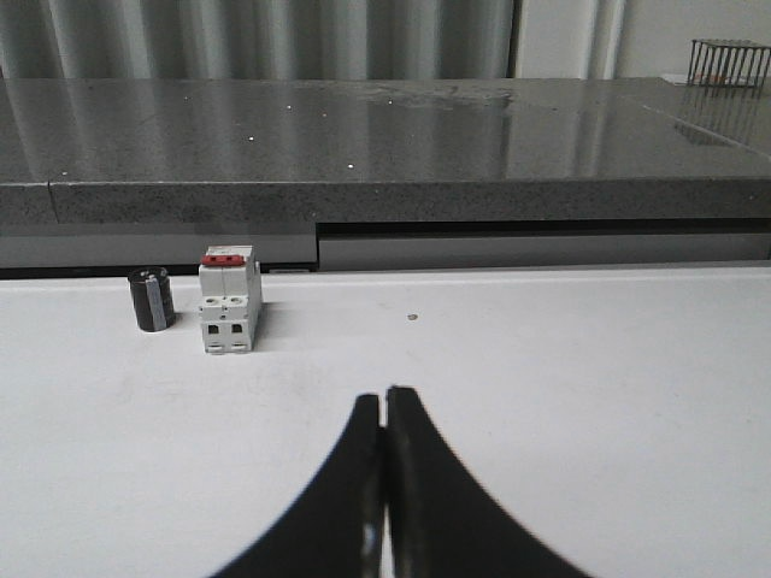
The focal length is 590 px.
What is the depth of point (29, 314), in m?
0.513
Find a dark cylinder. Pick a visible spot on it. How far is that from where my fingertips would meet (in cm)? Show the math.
Where the fingertips would meet: pixel (396, 437), depth ≈ 11.7 cm
Dark cylinder: pixel (151, 288), depth ≈ 47.4 cm
Ahead = object depth - fingertip depth = 47.4 - 11.7 = 35.7 cm
Right of the fingertips ≈ -18.6 cm
Down from the fingertips ≈ -2.1 cm
Total distance = √(ahead² + right² + down²) = √(35.7² + (-18.6)² + (-2.1)²) = 40.3 cm
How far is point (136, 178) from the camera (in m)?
0.535
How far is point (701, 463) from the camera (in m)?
0.357
